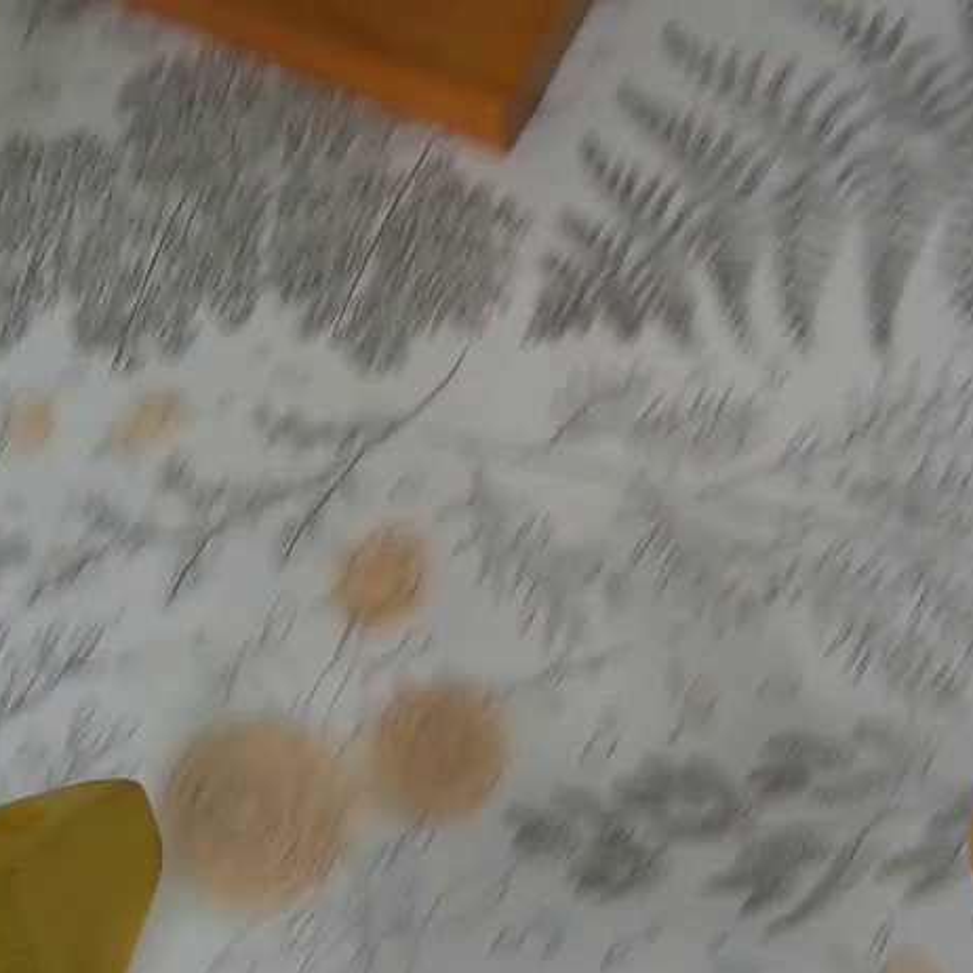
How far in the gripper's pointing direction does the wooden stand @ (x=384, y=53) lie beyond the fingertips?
0.146 m
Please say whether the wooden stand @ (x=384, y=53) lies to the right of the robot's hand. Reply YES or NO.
NO
